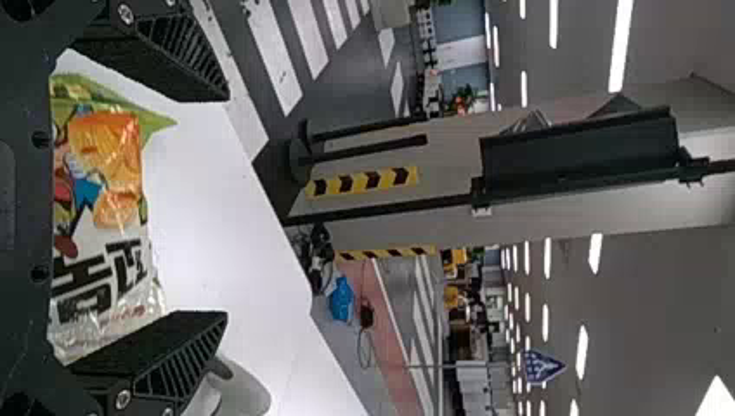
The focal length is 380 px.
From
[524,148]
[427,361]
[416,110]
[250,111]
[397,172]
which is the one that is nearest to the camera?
[524,148]

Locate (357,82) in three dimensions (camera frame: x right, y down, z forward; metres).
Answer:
(-0.116, -1.481, 4.482)

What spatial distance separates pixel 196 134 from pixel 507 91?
1137.8cm

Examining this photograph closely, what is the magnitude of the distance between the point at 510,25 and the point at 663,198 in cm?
815.9

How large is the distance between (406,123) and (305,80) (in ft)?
2.877

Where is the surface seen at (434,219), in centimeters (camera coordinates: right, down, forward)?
(45.9, 9.0, 260.1)

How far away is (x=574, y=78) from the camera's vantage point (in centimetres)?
498.4

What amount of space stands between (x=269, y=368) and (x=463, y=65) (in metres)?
14.412

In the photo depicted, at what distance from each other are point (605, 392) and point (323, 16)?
6151 mm

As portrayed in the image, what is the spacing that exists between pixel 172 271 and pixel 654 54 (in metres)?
3.812

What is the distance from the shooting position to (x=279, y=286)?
66.4 centimetres

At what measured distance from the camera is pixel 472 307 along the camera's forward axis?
39.201ft

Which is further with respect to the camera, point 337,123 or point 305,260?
point 337,123

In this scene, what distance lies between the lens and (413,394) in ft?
17.722

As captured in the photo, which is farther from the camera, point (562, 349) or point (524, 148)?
point (562, 349)

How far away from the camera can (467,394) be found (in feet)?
32.206

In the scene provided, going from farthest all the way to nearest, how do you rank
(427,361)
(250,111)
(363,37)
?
(427,361)
(363,37)
(250,111)

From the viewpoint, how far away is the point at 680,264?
10.223 ft

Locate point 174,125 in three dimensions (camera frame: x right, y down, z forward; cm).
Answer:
(-23.9, -10.0, 46.1)

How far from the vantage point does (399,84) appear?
7.957m

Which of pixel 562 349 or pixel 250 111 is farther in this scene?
pixel 562 349

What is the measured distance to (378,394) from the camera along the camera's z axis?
3.784 meters

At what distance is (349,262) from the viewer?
3.437 m
